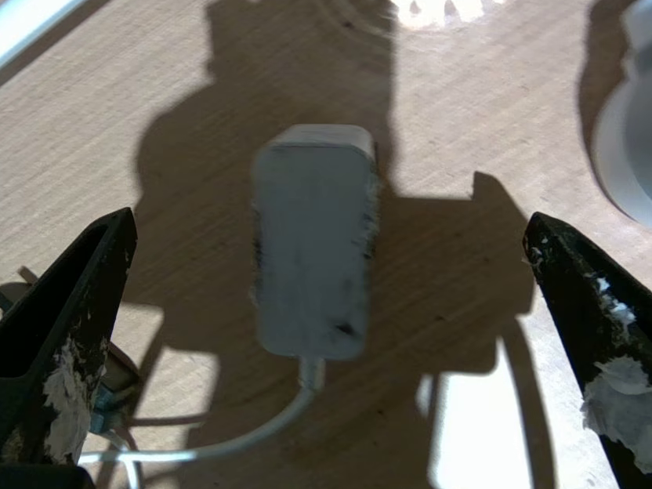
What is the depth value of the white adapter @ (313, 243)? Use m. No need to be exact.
0.12
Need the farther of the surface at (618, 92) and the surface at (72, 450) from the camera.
surface at (618, 92)
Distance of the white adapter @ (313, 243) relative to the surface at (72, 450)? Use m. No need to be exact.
0.07
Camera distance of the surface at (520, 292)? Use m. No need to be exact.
0.17
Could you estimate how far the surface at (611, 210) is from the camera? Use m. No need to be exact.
0.17
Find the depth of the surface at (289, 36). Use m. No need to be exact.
0.17
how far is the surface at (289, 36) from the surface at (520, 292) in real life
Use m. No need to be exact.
0.11
